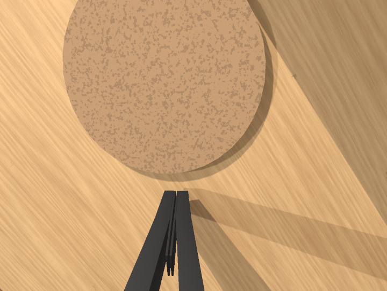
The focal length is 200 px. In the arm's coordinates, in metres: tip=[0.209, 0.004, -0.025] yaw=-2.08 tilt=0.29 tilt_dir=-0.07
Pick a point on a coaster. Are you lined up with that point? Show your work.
Coaster: pixel (164, 78)
Going straight down, the gripper lands at: (177, 197)
Gap right in the picture ≈ -0.004 m
Gap up in the picture ≈ 0.063 m
Picture right, in the arm's axes = (cos(yaw), sin(yaw)) = (cos(-2.08), sin(-2.08)) = (-0.487, -0.873)
Picture up, in the arm's axes = (-sin(yaw), cos(yaw)) = (0.873, -0.487)
Move = gap right × picture right + gap up × picture up = -0.004 × (-0.487, -0.873) + 0.063 × (0.873, -0.487) = (0.057, -0.027) m
Goal = tip + move = (0.209, 0.004) + (0.057, -0.027) = (0.266, -0.023) m
Distance to move = √(0.057² + (-0.027)²) = 0.063 m
Lined up (within 0.02 m)? 0.063 ≥ 0.02, so no
